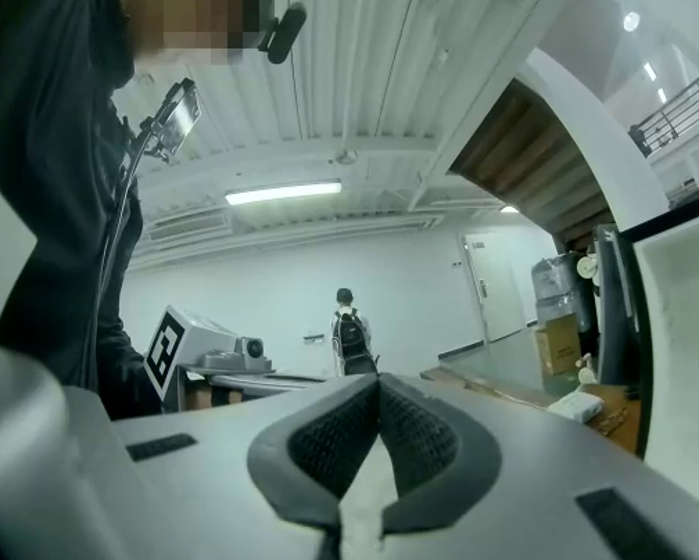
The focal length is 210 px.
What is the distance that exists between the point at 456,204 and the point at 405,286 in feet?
5.161

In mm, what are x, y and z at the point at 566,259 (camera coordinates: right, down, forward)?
(2278, -209, 1530)

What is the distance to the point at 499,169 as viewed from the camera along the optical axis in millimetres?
1991

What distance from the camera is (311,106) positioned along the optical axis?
1.515 m

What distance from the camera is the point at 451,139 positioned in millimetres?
1674

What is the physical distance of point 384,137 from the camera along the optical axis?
1.912 metres

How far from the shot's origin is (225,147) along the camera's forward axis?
175.8 cm

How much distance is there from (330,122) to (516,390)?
298.4 cm

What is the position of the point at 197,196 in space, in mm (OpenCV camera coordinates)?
(-1917, -1021, 2273)

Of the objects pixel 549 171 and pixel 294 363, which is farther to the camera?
pixel 294 363

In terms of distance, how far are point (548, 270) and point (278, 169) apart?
10.692 feet

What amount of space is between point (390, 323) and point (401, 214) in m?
1.754

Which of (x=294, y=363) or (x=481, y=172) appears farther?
(x=294, y=363)

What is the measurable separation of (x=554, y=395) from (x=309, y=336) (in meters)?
2.958

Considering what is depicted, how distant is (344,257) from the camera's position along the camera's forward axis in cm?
339.9

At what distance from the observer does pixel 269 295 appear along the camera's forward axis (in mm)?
3203

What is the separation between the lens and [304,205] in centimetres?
299.4

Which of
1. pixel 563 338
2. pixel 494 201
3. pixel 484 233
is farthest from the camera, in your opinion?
pixel 484 233

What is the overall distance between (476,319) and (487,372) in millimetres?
1469

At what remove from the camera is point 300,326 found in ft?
10.243

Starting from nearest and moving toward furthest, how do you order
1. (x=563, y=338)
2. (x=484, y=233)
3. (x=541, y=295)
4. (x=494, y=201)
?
(x=563, y=338) → (x=541, y=295) → (x=494, y=201) → (x=484, y=233)

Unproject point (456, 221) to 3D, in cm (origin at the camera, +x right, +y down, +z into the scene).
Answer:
(209.0, -117.0, 369.1)

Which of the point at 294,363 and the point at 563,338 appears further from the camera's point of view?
the point at 294,363
